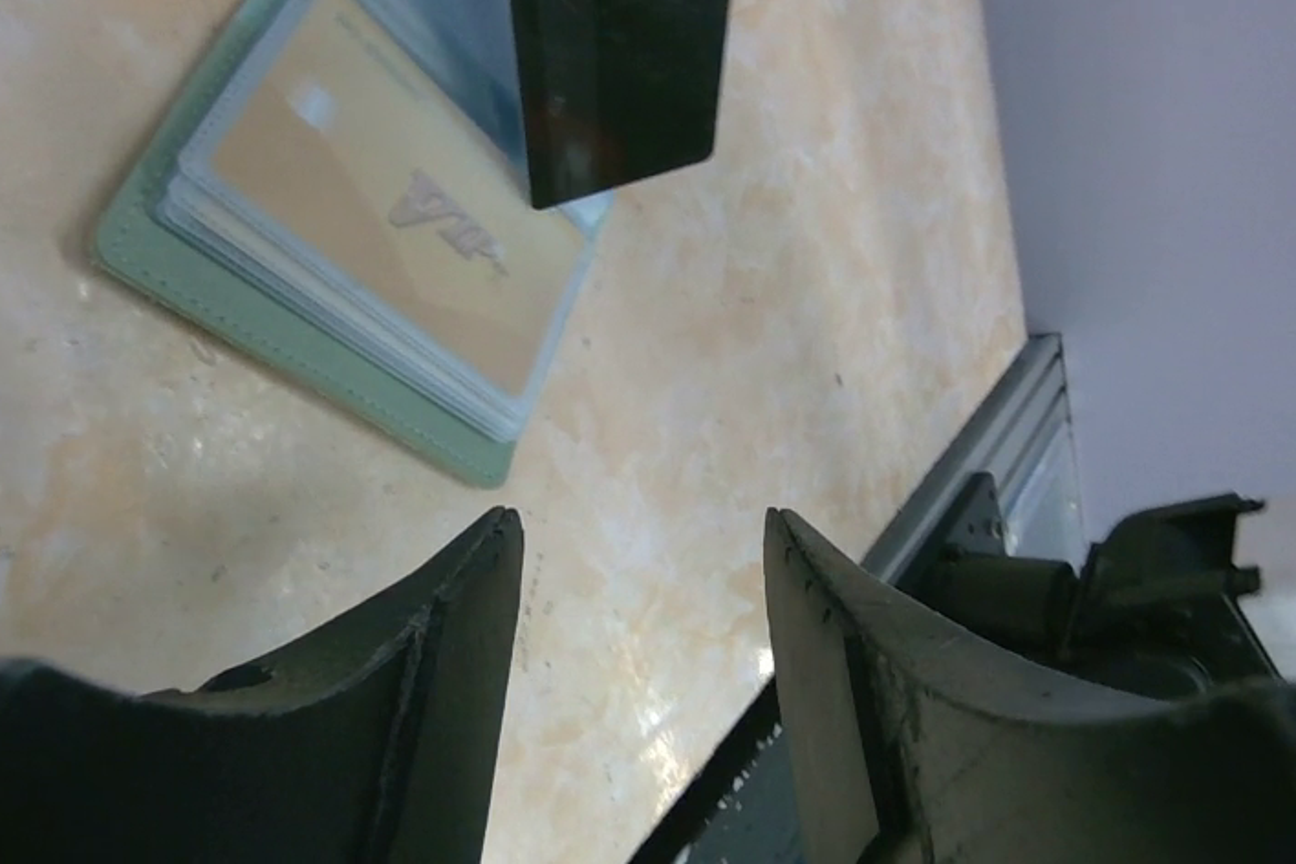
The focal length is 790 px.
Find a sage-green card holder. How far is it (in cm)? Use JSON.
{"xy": [145, 255], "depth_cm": 14.2}
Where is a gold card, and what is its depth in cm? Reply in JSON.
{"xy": [350, 151], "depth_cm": 16.6}
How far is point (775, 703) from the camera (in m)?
0.320
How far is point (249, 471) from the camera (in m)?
0.163
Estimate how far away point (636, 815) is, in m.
0.253
